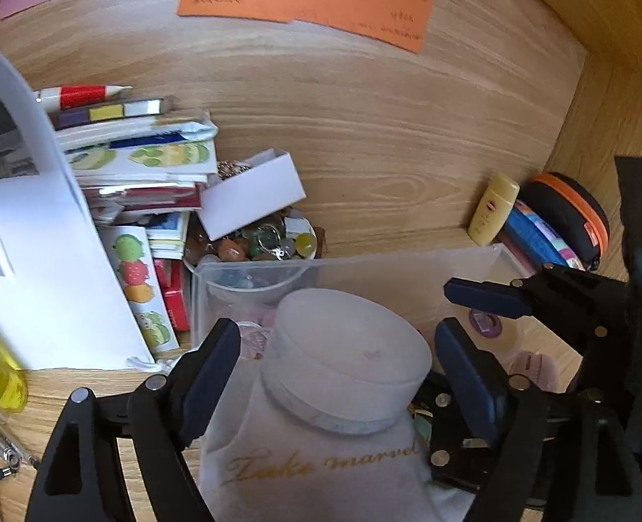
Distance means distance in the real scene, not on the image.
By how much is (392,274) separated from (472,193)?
0.24 metres

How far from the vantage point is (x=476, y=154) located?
1.046 feet

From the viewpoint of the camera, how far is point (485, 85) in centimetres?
25.1

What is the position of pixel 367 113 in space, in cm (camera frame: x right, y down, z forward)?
(4.1, -13.4, 24.4)

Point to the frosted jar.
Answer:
(348, 357)

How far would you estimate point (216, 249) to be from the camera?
0.639 ft

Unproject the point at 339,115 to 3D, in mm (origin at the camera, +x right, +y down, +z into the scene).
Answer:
(15, -127, 237)

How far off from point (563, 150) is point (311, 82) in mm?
415

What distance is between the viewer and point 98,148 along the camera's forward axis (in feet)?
0.39

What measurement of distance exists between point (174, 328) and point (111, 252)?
7.8 cm

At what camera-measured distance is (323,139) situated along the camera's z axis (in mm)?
250

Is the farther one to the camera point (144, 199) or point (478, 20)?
point (478, 20)

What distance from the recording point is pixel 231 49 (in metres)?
0.17

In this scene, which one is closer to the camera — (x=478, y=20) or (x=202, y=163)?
(x=202, y=163)

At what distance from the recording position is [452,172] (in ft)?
1.07

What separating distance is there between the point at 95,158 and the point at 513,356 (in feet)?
0.91

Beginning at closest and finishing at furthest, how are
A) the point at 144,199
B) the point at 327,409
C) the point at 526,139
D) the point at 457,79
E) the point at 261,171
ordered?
1. the point at 327,409
2. the point at 144,199
3. the point at 261,171
4. the point at 457,79
5. the point at 526,139

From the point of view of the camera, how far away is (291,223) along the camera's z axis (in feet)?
0.77

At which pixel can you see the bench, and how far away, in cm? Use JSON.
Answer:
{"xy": [387, 125], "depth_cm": 25.9}
